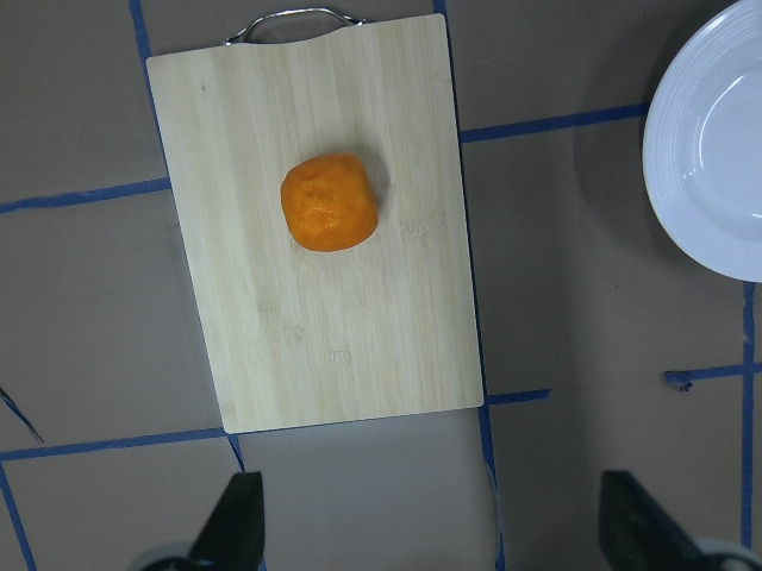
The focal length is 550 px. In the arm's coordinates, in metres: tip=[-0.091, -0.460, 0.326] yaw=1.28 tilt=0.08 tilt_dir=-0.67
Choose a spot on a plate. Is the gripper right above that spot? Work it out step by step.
Plate: pixel (703, 139)
Going straight down, the gripper lands at: (412, 283)
Gap right in the image ≈ 0.233 m
Gap up in the image ≈ 0.116 m
Image right, in the arm's axes = (cos(yaw), sin(yaw)) = (cos(1.28), sin(1.28)) = (0.287, 0.958)
Image up, in the arm's axes = (-sin(yaw), cos(yaw)) = (-0.958, 0.287)
Move = gap right × image right + gap up × image up = 0.233 × (0.287, 0.958) + 0.116 × (-0.958, 0.287) = (-0.044, 0.257) m
Target = tip + move = (-0.091, -0.460) + (-0.044, 0.257) = (-0.135, -0.203) m
Distance to move = √((-0.044)² + 0.257²) = 0.261 m
Lined up (within 0.02 m)? 0.261 ≥ 0.02, so no
